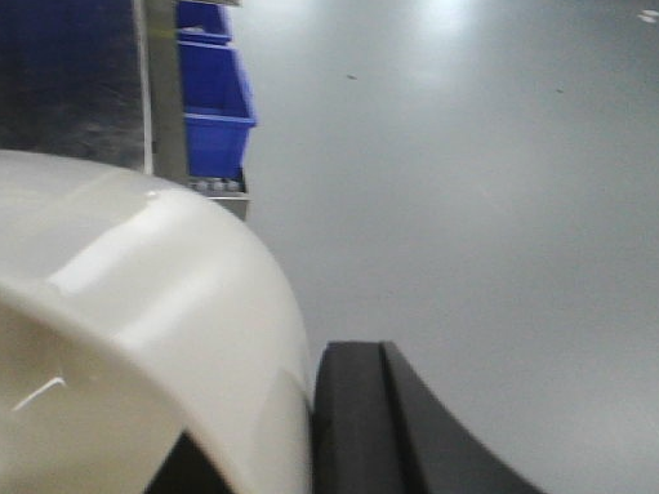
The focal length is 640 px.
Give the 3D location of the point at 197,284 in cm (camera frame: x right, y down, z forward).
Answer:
(-2.0, 0.6, 9.5)

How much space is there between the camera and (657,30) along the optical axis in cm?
257.6

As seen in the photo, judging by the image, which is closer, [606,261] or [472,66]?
[606,261]

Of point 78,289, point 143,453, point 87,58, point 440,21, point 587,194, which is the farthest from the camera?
point 440,21

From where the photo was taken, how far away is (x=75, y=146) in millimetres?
478

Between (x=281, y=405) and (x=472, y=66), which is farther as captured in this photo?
(x=472, y=66)

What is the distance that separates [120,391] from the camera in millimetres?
149

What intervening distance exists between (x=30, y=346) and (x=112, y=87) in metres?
0.463

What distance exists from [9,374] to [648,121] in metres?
2.248

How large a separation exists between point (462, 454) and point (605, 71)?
8.231 ft

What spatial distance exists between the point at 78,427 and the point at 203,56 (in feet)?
4.738

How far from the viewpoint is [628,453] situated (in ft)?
4.034

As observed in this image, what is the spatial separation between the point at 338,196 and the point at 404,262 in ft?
0.920

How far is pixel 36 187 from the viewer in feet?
0.327

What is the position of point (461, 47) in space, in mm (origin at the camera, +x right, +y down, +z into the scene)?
(491, -751, 2374)

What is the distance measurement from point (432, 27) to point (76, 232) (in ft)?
8.447

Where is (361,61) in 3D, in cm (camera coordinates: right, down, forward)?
(11.4, -66.4, 224.7)

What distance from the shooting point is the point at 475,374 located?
1327mm

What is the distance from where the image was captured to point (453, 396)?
128.7cm

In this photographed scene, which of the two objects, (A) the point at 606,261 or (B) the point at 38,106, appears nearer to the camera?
(B) the point at 38,106

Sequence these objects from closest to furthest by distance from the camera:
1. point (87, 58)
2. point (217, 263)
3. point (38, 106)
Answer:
1. point (217, 263)
2. point (38, 106)
3. point (87, 58)

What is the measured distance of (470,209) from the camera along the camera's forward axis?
5.571 feet

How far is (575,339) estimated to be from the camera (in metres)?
1.412
